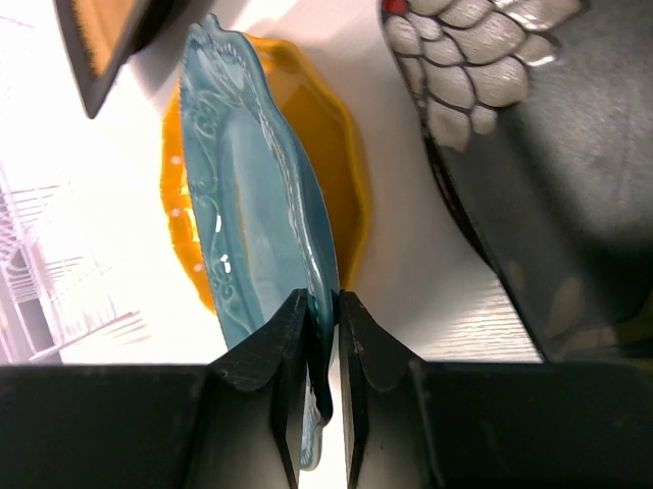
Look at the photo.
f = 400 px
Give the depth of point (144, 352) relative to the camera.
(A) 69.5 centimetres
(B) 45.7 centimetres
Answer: B
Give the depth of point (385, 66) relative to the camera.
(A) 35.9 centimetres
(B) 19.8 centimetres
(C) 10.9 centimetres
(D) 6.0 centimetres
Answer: B
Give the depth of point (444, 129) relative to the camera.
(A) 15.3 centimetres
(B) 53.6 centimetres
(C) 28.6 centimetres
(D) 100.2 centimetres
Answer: A
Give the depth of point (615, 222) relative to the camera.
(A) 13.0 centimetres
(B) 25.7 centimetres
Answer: A
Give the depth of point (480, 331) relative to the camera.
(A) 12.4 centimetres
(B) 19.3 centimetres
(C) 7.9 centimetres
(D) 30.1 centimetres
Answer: B
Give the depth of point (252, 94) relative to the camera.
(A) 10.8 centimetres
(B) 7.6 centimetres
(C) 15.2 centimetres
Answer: C
